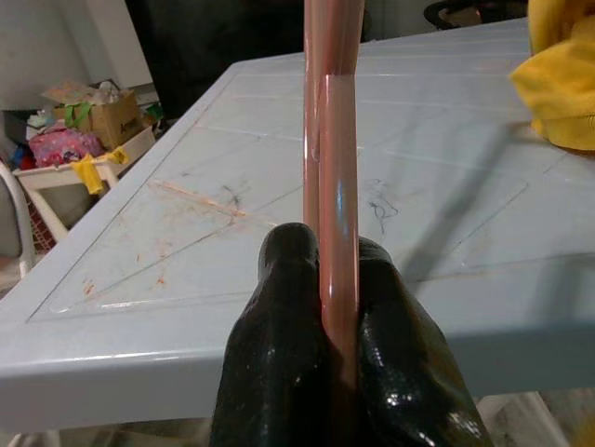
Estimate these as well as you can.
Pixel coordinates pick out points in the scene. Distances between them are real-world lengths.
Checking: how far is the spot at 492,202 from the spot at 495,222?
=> around 1.9 centimeters
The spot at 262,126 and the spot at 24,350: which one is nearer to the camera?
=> the spot at 24,350
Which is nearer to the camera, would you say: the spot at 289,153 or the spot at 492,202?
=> the spot at 492,202
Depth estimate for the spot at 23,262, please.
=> around 59.9 centimeters
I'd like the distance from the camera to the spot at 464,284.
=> around 16.0 centimeters
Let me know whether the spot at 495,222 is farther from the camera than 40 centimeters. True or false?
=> false
